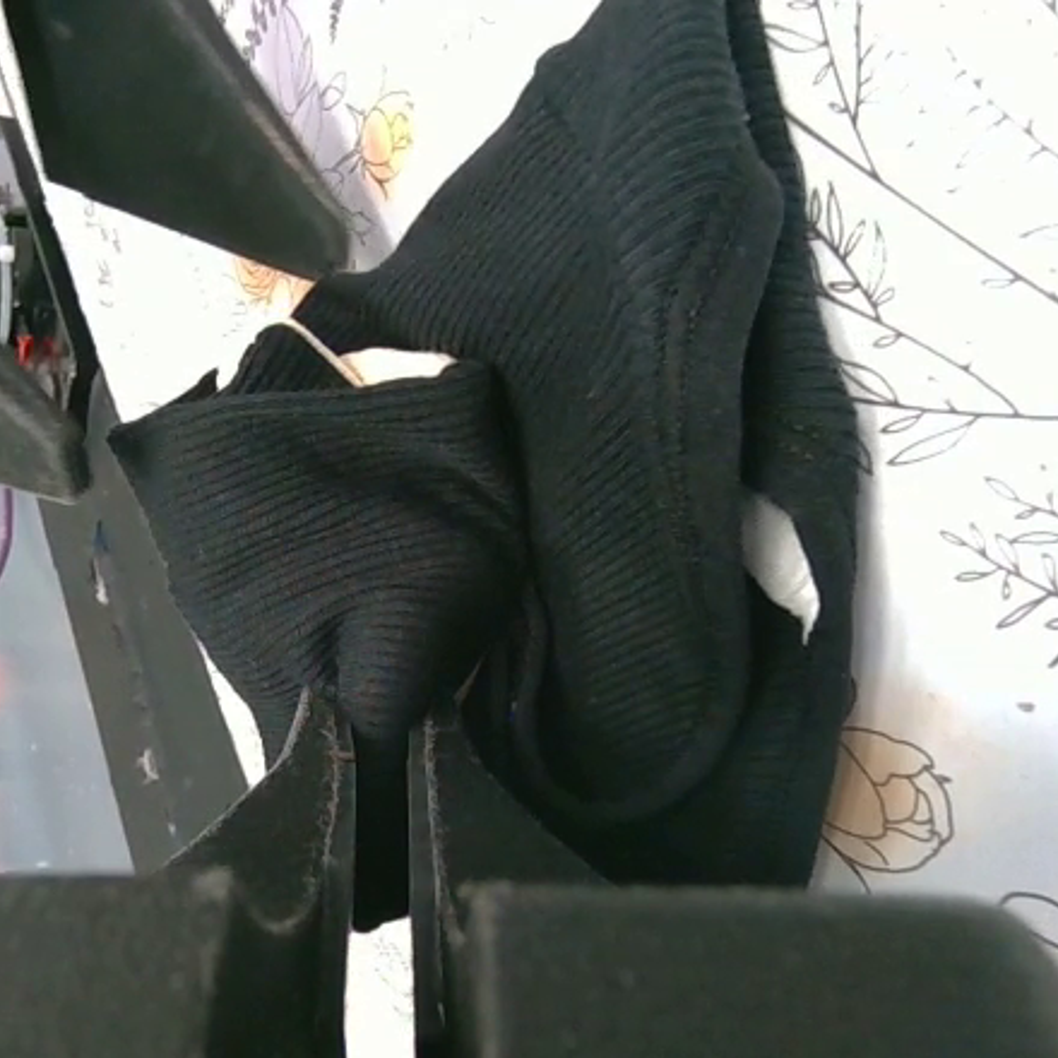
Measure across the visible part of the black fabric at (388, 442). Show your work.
True span ~ 9.9 cm
Opposite edges: (114, 442), (852, 442)
Span in pixels = 852 - 114 = 738 px
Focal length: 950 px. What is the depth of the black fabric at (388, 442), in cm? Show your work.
Distance = focal length * true span / span in pixels = 950 * 9.9 / 738 = 12.7 cm
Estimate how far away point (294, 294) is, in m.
0.21
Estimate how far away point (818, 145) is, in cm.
10.4
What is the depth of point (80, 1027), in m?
0.03
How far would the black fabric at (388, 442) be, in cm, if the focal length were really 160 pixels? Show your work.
Distance = focal length * true span / span in pixels = 160 * 9.9 / 738 = 2.1 cm
